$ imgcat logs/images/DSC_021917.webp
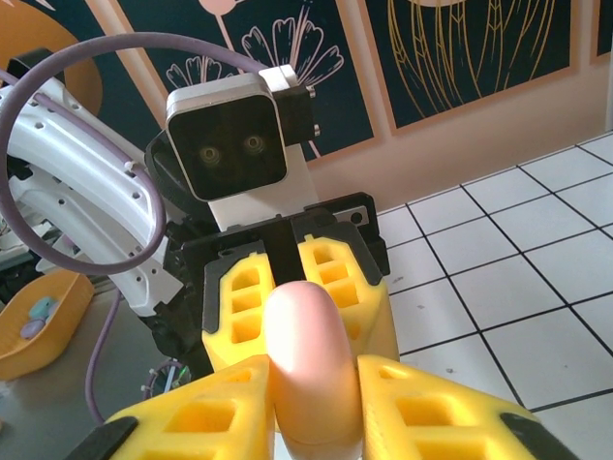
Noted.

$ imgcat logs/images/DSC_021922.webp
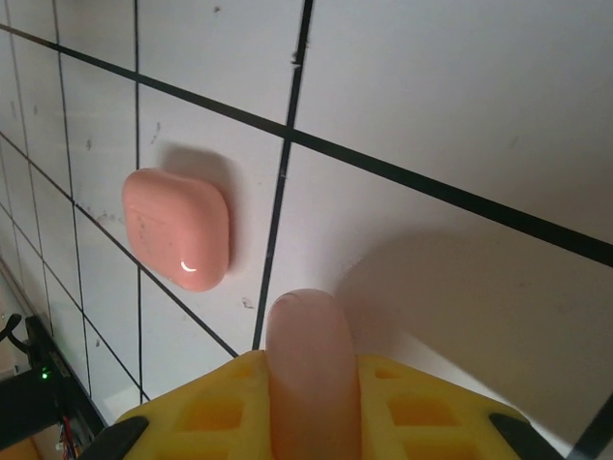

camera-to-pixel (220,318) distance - 16.8 cm.
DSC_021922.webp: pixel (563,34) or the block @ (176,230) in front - Pixel (563,34).
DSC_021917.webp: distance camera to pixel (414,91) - 66.4 cm.
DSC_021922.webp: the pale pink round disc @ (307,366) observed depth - 7.9 cm.
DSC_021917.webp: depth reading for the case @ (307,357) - 8.1 cm.
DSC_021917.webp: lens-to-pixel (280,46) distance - 61.3 cm.
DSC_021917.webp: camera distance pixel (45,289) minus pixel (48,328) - 17.3 cm.
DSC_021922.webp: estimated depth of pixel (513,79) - 7.5 cm.
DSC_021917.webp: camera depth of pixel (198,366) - 49.0 cm.
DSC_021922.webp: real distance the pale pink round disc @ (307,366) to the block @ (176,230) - 8.0 cm.
